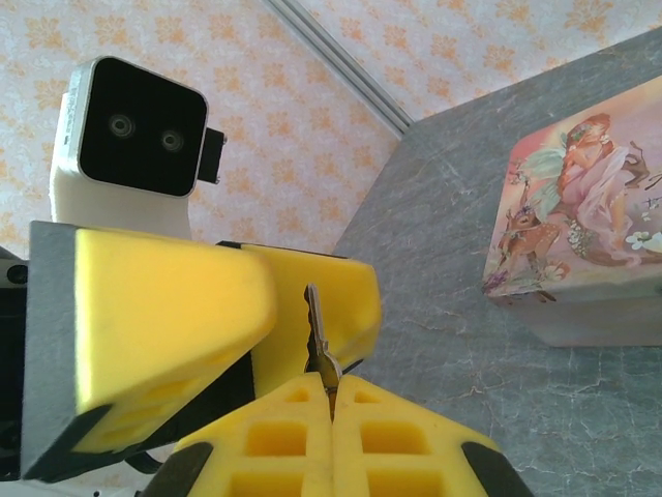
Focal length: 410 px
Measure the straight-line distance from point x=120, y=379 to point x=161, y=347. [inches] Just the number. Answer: 0.3
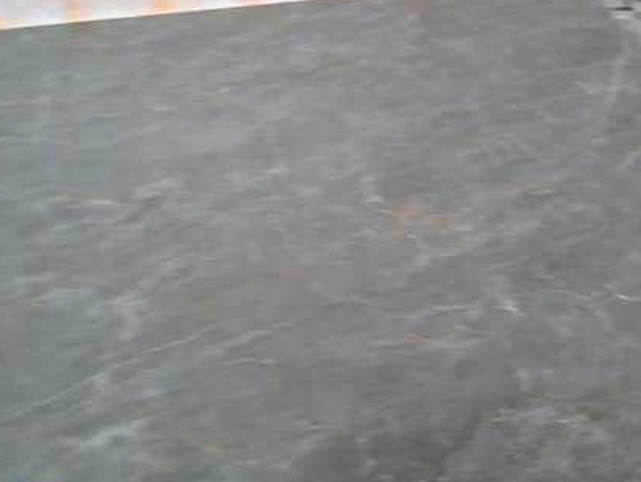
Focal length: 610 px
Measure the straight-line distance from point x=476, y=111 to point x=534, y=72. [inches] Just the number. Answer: 2.5
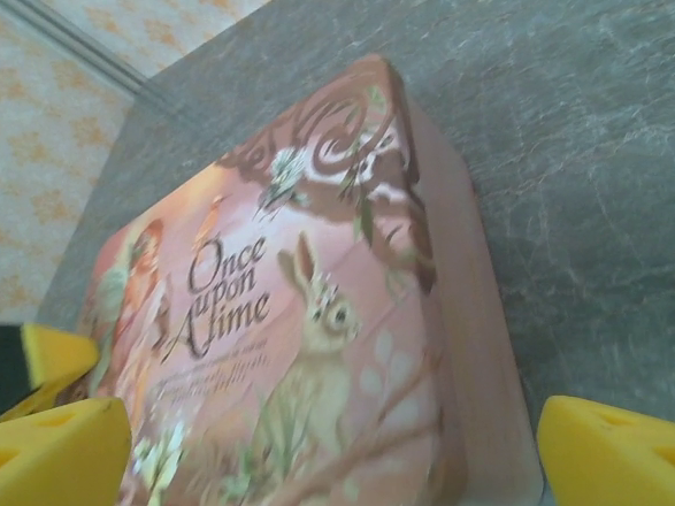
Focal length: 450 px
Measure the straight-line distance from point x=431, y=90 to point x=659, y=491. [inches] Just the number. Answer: 10.3
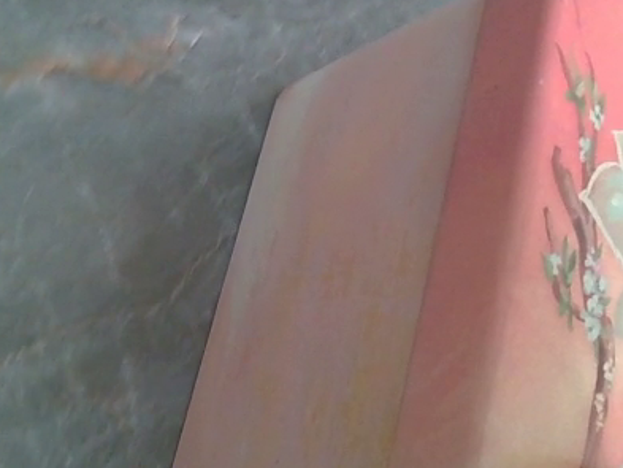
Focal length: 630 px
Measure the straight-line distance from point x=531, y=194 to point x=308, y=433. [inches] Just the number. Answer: 1.9
